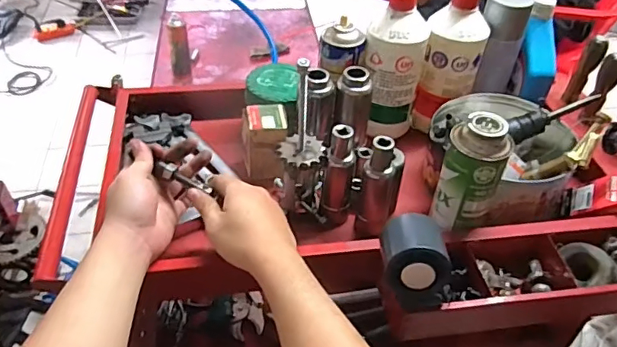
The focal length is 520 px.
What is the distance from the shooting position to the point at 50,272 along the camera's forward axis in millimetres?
546

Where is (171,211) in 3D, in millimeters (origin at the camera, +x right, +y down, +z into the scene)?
(-157, 44, 599)

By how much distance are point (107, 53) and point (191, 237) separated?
194.1 centimetres

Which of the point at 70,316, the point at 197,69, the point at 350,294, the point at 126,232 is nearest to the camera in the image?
the point at 70,316

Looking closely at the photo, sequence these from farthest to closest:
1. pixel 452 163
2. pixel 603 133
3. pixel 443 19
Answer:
pixel 443 19 → pixel 603 133 → pixel 452 163

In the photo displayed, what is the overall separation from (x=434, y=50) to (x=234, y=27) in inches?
60.83

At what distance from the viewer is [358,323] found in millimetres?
908

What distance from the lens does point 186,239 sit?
2.152 ft

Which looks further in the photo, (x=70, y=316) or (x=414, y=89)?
(x=414, y=89)

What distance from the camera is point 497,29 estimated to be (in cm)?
74.5

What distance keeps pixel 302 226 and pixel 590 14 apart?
132.3cm

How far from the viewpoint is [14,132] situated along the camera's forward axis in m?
1.89

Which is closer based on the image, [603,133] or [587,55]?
[603,133]

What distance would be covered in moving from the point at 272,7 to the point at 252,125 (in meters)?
1.82

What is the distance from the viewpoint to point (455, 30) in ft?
2.35

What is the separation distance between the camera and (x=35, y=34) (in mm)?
2446

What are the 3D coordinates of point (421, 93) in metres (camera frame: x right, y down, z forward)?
(0.176, -0.125, 0.809)

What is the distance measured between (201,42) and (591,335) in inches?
64.52

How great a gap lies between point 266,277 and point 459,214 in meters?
0.25

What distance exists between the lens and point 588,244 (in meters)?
0.60

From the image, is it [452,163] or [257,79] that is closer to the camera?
[452,163]

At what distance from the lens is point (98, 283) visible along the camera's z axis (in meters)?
0.48

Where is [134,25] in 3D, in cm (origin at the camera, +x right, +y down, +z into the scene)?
(-85.3, -72.6, 255.5)
